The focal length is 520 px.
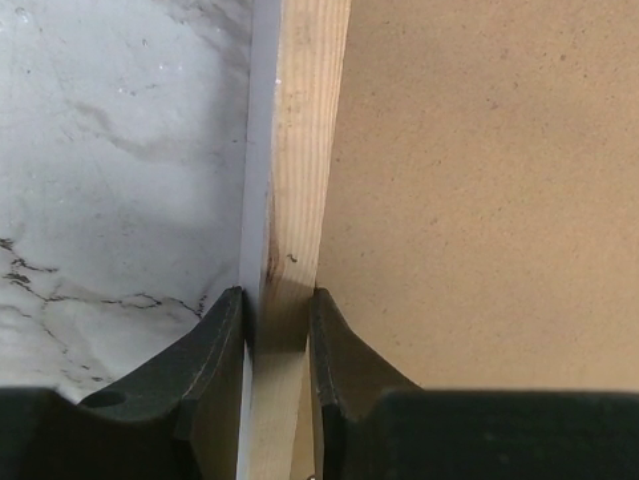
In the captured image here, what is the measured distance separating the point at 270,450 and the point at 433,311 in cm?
6.8

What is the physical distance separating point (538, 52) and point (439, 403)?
0.452ft

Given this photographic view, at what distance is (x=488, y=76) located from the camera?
0.142 metres

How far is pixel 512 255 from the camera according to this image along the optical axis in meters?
0.174

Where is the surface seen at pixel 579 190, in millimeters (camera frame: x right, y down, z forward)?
(85, -16, 173)

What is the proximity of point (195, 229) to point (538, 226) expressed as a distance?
0.110 meters

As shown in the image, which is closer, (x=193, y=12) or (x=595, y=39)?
(x=193, y=12)

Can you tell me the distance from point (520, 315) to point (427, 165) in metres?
0.076

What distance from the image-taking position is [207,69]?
0.120 metres

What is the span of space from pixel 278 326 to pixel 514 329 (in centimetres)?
9.8

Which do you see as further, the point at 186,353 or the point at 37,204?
the point at 37,204

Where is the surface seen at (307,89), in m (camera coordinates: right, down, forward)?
(-0.003, -0.033, 0.115)

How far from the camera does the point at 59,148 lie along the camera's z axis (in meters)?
0.117

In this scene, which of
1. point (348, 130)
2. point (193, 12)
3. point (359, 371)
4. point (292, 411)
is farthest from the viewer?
point (292, 411)

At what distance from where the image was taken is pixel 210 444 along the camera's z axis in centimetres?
7.3

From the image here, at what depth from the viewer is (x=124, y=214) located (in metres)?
0.130

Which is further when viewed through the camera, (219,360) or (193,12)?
(193,12)

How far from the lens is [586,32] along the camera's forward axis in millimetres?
148

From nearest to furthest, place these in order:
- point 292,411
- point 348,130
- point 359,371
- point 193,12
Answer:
point 359,371 → point 193,12 → point 348,130 → point 292,411

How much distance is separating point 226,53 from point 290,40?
1.9 centimetres

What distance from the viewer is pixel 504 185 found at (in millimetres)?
160

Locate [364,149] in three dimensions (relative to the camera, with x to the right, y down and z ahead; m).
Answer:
(0.012, -0.024, 0.138)

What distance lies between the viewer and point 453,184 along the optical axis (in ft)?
0.502
